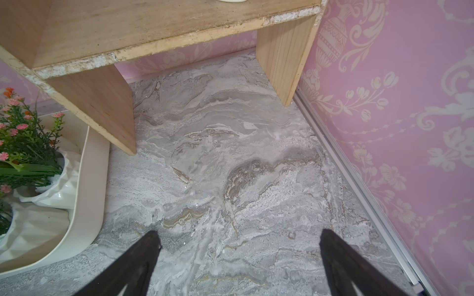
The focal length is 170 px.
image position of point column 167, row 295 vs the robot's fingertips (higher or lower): Lower
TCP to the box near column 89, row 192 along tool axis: 15.8 centimetres
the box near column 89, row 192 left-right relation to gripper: Left
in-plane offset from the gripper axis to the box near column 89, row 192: Left: 25.6 centimetres, down: 10.8 centimetres
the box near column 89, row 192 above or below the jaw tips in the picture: Above
